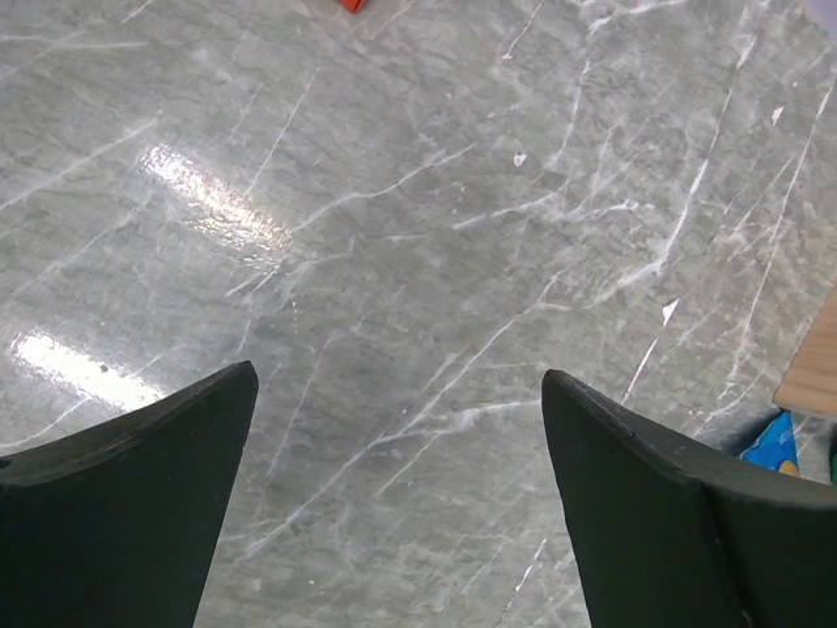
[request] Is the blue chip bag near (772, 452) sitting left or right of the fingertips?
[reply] right
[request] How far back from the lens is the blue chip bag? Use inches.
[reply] approximately 16.5 inches
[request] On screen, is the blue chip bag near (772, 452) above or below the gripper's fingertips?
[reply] below
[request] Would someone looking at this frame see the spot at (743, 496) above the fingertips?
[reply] no
